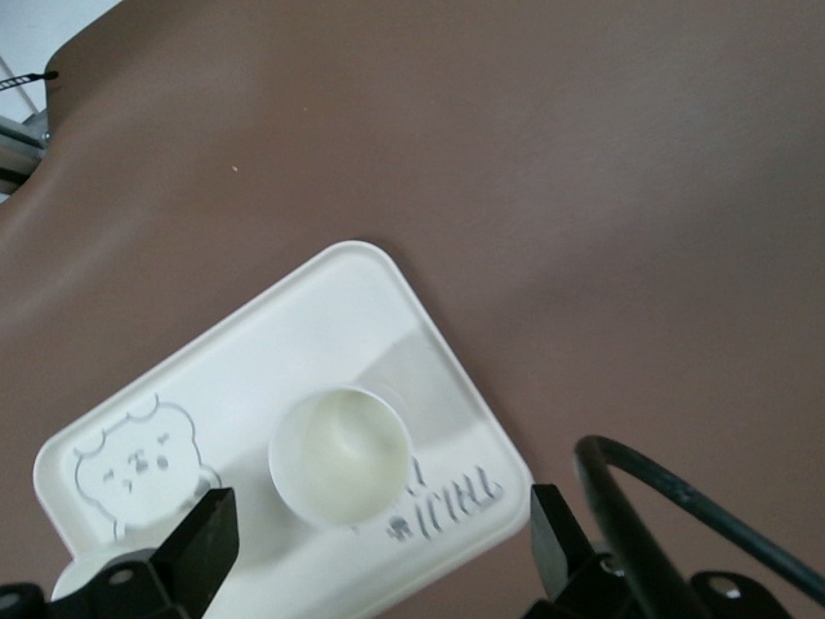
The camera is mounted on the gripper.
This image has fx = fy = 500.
distance from camera to the cup located at (339, 444) - 336 millimetres.
Euclidean distance to the tray located at (119, 476) from fingertips - 294 millimetres.
the cup located at (339, 444) side relative to gripper (left/right) - Left.
